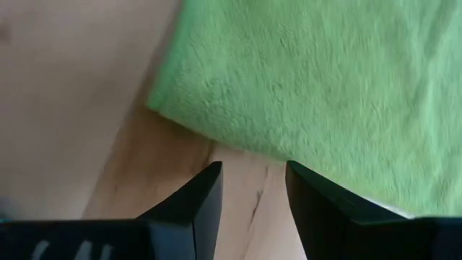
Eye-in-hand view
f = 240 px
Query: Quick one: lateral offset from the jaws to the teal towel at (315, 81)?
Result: right: 0.035 m
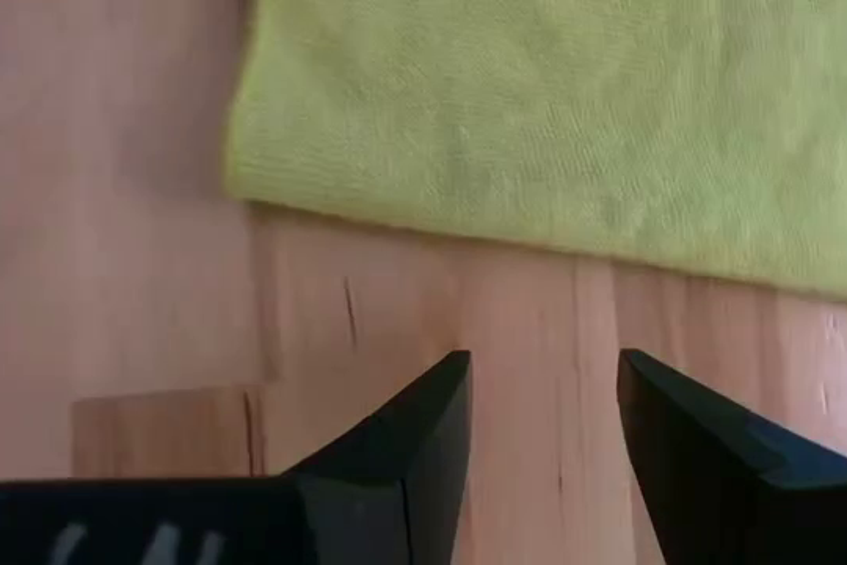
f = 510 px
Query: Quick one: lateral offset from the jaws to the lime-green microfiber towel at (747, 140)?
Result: right: 0.067 m
